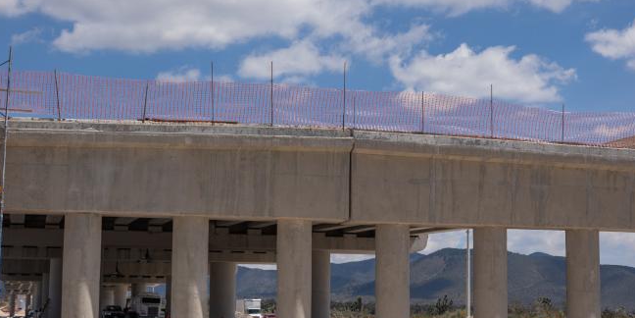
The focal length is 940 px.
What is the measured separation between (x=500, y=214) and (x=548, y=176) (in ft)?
6.50

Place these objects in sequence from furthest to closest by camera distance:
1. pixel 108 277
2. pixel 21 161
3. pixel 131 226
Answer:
pixel 108 277, pixel 131 226, pixel 21 161

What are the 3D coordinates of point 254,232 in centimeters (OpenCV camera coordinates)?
(-272, 314, 4024)

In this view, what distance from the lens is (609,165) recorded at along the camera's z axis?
28841mm

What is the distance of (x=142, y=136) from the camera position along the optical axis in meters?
25.4

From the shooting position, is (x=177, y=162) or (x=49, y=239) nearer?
(x=177, y=162)

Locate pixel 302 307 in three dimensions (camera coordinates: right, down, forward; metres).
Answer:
(-0.43, 4.19, 26.44)

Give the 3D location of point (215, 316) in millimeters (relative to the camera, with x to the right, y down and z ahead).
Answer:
(-5678, 8720, 51900)

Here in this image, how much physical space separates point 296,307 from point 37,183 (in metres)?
7.88

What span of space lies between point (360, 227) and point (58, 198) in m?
13.9

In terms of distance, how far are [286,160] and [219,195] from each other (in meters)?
2.12

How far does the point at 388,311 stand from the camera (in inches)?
1072

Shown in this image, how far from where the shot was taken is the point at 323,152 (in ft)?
86.5

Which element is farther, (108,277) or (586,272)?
(108,277)

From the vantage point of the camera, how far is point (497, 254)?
2829 cm

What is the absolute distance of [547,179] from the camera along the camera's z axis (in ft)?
93.3

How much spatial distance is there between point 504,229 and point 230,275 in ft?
96.3

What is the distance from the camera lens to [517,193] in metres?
28.1

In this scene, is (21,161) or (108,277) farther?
(108,277)

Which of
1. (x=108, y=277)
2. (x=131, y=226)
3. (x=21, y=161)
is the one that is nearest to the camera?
(x=21, y=161)

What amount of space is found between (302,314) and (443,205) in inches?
205

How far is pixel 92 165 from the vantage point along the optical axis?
25.4 m

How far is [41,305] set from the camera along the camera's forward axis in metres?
74.8
